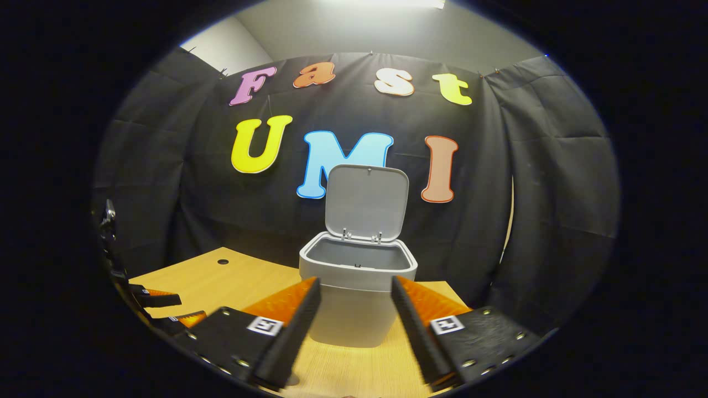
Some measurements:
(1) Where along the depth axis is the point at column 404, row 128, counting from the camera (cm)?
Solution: Approx. 62.0 cm.
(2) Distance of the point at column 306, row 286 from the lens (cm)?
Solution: Approx. 13.0 cm.
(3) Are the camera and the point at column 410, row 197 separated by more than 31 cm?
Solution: Yes.
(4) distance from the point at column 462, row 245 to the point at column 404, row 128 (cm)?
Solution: Approx. 62.4 cm.
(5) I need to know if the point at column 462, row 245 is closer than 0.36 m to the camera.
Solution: No.
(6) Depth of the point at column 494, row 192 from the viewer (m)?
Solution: Approx. 0.604 m.
